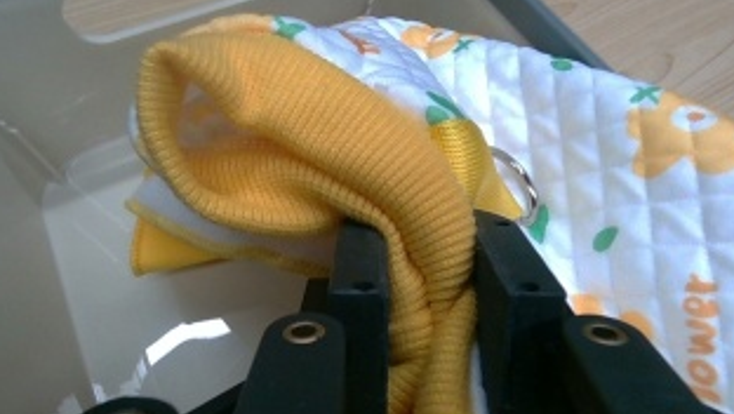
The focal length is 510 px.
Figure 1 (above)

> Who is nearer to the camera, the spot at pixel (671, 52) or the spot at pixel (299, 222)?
The spot at pixel (299, 222).
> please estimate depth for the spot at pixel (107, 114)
22.1cm.
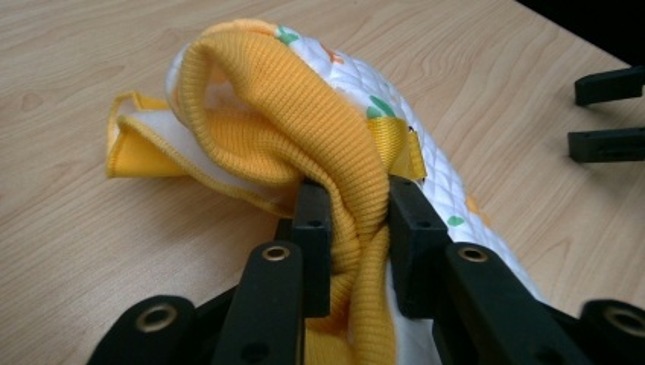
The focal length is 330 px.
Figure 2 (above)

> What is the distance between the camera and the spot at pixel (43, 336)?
14.2cm.
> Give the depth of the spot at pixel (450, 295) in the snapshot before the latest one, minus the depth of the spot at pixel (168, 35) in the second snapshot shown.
-15.7cm.
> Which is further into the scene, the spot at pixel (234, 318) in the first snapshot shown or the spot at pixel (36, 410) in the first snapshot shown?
The spot at pixel (234, 318) in the first snapshot shown.
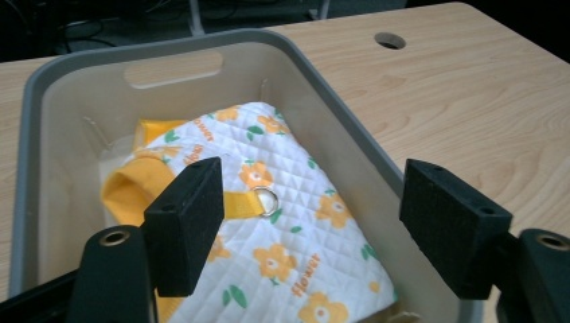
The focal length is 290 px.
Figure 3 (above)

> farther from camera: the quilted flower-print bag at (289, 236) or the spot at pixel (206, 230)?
The quilted flower-print bag at (289, 236).
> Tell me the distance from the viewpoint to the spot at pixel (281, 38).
25.6cm.
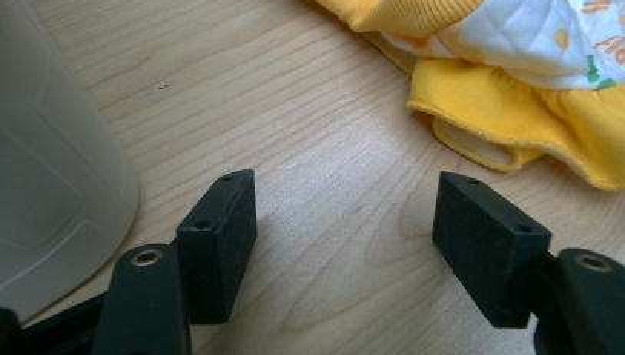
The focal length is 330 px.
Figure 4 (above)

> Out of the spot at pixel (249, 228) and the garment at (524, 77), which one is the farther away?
The garment at (524, 77).
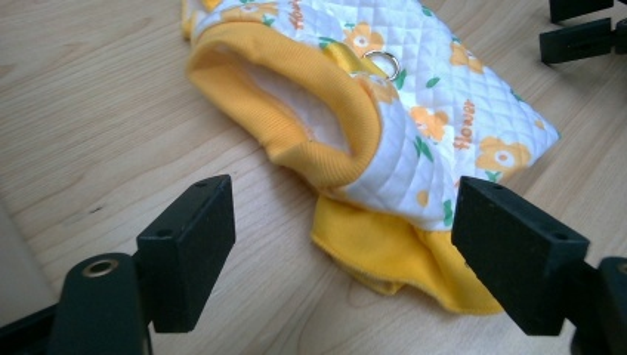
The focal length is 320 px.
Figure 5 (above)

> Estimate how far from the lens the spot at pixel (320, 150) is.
13.3cm.
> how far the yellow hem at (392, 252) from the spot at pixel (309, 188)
5.2cm.
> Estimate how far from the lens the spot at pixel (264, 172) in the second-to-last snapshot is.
11.9cm.
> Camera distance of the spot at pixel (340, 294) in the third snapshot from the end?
18.1cm.
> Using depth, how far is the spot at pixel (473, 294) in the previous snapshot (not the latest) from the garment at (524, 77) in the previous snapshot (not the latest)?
8.1cm.
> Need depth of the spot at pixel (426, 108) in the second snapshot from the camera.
24.7cm.
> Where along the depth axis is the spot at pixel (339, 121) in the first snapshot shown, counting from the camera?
9.1cm.
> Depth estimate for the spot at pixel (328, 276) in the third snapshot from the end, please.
18.8cm.
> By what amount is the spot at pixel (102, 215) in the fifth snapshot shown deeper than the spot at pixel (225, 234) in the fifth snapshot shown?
5.3cm.
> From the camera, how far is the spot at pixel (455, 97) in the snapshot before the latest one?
11.5cm.
